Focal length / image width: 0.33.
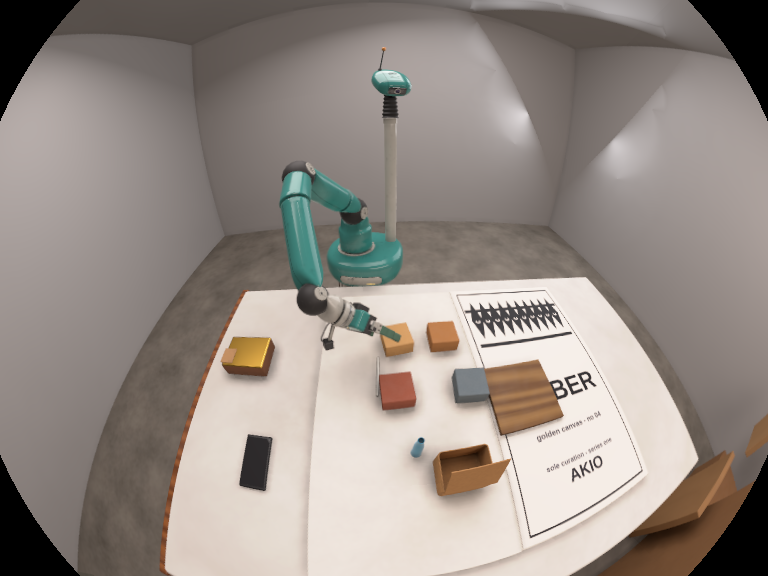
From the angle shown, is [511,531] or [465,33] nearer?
[511,531]

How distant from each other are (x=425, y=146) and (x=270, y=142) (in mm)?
1945

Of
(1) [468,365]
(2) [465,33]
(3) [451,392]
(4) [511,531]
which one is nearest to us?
(4) [511,531]

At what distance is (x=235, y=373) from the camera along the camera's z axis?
714mm

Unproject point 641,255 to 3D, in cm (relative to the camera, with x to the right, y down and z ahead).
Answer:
(282.4, -35.6, 171.5)

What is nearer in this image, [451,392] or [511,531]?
[511,531]

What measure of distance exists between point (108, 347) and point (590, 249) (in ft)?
17.73

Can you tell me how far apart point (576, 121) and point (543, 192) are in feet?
4.19

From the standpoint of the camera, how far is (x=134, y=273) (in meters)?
1.56

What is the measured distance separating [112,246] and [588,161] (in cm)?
538.5

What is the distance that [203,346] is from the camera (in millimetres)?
1684

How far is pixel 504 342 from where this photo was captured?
0.80 metres

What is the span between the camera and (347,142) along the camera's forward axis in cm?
268.8

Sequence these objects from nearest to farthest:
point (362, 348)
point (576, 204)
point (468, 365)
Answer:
point (468, 365) → point (362, 348) → point (576, 204)

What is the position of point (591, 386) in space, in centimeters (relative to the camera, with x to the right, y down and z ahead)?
(70.8, 33.6, 60.9)

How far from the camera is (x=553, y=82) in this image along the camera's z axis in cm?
205.5

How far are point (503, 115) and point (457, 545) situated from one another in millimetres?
3771

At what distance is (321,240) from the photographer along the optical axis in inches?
118.46

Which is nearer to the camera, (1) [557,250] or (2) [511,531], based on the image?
(2) [511,531]

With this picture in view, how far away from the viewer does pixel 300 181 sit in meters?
0.62

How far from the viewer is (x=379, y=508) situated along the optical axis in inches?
16.45

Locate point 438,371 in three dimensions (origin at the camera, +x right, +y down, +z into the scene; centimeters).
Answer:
(16.5, 25.3, 72.3)

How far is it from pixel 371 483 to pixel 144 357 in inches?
94.85
